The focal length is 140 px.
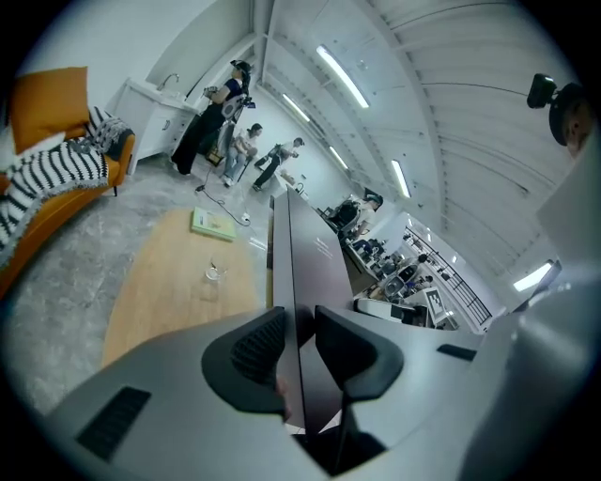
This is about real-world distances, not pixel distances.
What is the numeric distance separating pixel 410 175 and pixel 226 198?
4.217m

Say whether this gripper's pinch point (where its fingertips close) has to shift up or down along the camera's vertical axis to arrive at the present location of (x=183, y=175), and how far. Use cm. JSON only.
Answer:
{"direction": "up", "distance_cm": 94.9}

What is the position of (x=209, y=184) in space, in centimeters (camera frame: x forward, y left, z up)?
(201.0, 142.6, 85.4)

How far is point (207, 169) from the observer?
7.512ft

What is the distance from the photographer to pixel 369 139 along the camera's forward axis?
10.357ft

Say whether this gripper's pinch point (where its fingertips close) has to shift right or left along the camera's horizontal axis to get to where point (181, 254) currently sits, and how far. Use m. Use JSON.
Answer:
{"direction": "left", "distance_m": 0.488}

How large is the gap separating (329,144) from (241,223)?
472.8 cm

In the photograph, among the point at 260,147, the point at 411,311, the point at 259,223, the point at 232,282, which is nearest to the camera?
the point at 411,311

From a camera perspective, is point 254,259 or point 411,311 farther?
point 254,259

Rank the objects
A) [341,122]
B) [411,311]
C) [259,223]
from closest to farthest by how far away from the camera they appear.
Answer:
[411,311] < [259,223] < [341,122]

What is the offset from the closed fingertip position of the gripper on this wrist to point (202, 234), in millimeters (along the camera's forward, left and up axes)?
(539, 498, 69)

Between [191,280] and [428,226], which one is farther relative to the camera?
[428,226]

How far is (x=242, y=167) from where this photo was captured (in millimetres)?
2777

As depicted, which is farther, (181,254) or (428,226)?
(428,226)

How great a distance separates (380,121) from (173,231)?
3.757 meters

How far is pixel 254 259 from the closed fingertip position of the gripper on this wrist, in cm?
161.0

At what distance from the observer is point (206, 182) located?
1965 millimetres

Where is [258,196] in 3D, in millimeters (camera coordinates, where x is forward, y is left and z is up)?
(3252, 941, 968)

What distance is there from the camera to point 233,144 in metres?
2.387

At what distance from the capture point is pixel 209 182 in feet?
6.706

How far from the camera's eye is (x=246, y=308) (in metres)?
0.548

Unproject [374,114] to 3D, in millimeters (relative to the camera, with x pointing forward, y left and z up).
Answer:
(2203, -1579, 2574)

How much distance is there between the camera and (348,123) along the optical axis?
3.301 m

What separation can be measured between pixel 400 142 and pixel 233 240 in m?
3.597

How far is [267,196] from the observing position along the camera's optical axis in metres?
3.175

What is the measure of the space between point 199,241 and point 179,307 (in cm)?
33.6

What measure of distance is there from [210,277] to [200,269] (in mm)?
56
